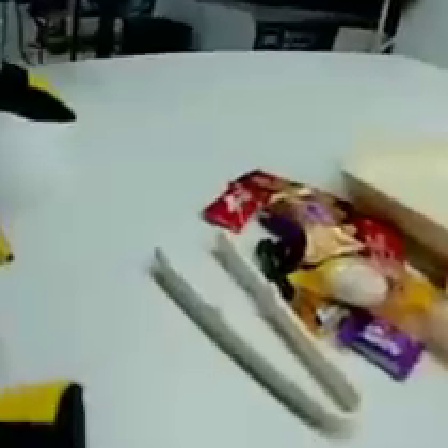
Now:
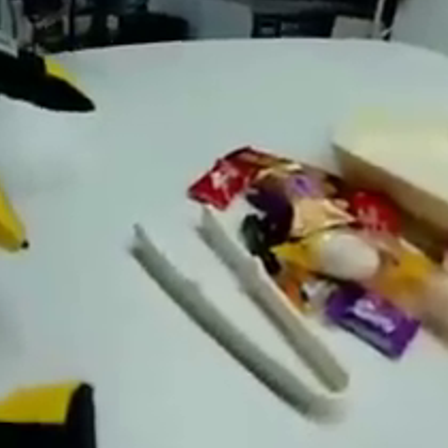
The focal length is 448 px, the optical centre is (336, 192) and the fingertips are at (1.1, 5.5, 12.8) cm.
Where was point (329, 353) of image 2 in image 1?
[341, 375]
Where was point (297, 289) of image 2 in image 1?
[311, 313]
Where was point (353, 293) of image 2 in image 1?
[362, 318]
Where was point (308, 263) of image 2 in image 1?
[321, 290]
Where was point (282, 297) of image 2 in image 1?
[297, 321]
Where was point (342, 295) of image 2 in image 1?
[353, 320]
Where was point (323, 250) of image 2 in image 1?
[336, 280]
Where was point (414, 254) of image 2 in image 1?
[419, 280]
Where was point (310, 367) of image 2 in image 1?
[324, 388]
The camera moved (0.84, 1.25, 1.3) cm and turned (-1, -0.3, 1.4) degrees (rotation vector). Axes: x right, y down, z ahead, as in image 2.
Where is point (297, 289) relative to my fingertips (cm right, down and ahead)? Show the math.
Same point in image 1: (311, 313)
Lens distortion: small
Without the rotation = (311, 313) rotated by (1, 0.3, -1.4) degrees = (316, 305)
Shift in x = 316 - 297 = 19 px
Pixels from centre = 316 - 336 = -20 px
Depth = (focal length * move right - pixels from centre * move ahead) / shift = (448 * 0.84 - (-20) * 1.3) / 19 = (376.32 - (-26)) / 19 = 402.32 / 19 = 21.2 cm
Right of the camera = (x - centre x) * depth / focal length = (297 - 336) * 21.2 / 448 = -1.8 cm
Down from the camera = (y - centre y) * depth / focal length = (289 - 192) * 21.2 / 448 = 4.6 cm
From the fingertips = (right, down, depth) - fingertips = (-1.8, 4.6, 21.2) - (1.1, 5.5, 12.8) = (-2.9, -0.9, 8.4) cm
Is that point where the fingertips would close? no
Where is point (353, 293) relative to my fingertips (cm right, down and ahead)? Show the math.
Same point in image 1: (362, 318)
Lens distortion: too large to triangulate
Depth ≈ 21.4 cm
Right of the camera = (x - centre x) * depth / focal length = (353 - 336) * 21.4 / 448 = 0.8 cm
Down from the camera = (y - centre y) * depth / focal length = (293 - 192) * 21.4 / 448 = 4.8 cm
From the fingertips = (right, down, depth) - fingertips = (0.8, 4.8, 21.4) - (1.1, 5.5, 12.8) = (-0.3, -0.7, 8.6) cm
Is that point where the fingertips would close? no
